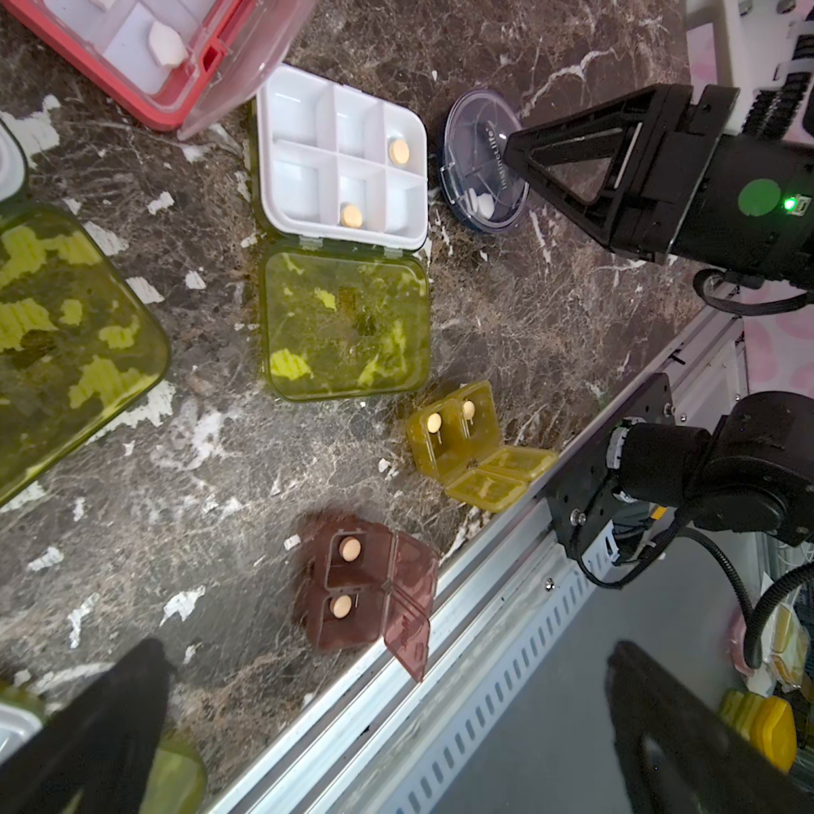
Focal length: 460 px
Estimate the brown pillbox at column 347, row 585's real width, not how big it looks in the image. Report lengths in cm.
~7.2 cm
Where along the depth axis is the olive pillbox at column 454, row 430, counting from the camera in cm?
~26.9 cm
